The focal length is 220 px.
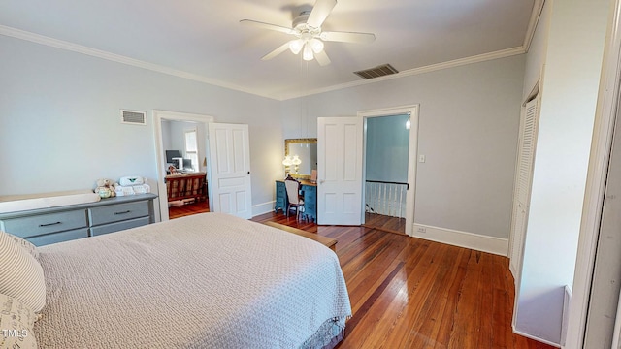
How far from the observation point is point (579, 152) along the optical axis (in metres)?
1.39

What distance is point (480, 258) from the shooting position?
274 centimetres

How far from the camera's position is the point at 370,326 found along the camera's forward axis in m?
1.73

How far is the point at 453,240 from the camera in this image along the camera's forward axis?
314 centimetres

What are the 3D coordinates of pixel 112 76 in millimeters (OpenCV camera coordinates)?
(-2475, -1228, 2760)

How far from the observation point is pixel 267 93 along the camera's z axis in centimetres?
455

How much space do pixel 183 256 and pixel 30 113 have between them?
8.61 ft

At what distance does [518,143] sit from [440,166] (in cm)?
86

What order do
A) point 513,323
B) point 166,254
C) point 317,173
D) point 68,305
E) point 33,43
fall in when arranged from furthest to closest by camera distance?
point 317,173
point 33,43
point 513,323
point 166,254
point 68,305

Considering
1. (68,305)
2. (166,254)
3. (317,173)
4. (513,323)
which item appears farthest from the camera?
(317,173)

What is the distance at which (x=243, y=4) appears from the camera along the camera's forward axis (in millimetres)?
1808

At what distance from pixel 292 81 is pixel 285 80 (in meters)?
0.13

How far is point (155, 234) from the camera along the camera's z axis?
5.65 feet

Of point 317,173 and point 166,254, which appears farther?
point 317,173

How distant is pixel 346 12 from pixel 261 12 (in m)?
0.74

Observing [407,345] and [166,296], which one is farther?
[407,345]

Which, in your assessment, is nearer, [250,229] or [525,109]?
[250,229]

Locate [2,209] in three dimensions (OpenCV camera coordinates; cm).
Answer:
(-272, 31, 196)

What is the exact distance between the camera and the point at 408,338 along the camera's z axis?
162cm

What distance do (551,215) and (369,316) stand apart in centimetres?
149

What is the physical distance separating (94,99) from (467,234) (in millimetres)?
5054

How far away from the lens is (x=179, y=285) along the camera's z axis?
106cm

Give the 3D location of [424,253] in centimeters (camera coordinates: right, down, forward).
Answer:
(150, 104, 291)
